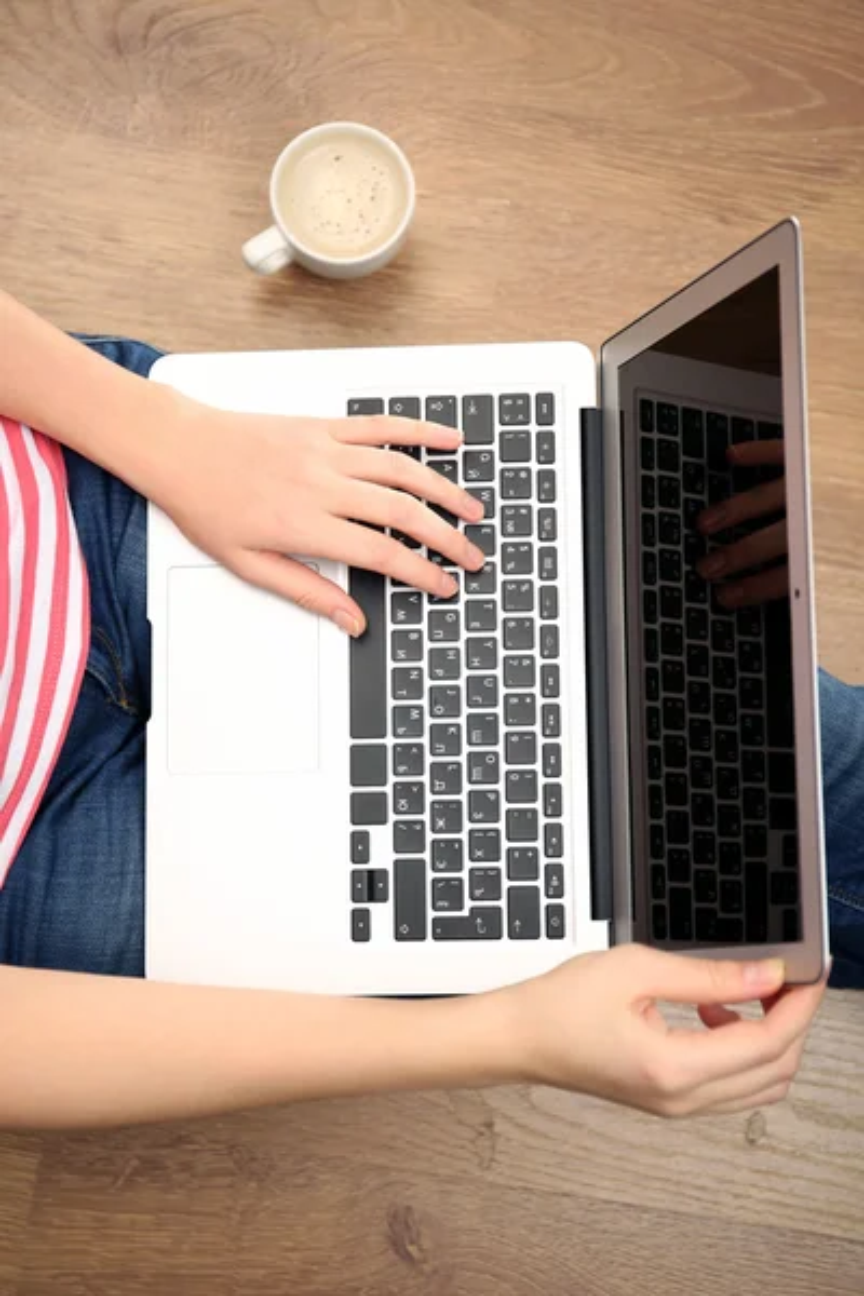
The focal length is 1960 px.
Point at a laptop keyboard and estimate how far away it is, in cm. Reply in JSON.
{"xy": [465, 703], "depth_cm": 99.4}
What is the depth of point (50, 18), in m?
1.132
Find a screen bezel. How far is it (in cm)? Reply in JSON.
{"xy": [800, 575], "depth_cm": 85.6}
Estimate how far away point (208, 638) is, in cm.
100.8
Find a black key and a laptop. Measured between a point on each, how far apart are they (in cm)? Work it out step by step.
Black key: pixel (368, 659), depth ≈ 99.8 cm
Laptop: pixel (504, 681), depth ≈ 99.4 cm
Offset across the image ≈ 7.0 cm
Depth offset = 99.8 - 99.4 = 0.4 cm
Distance = √(offset across the image² + depth offset²) = √(7.0² + 0.4²) = 7.0 cm
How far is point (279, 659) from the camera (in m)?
1.004
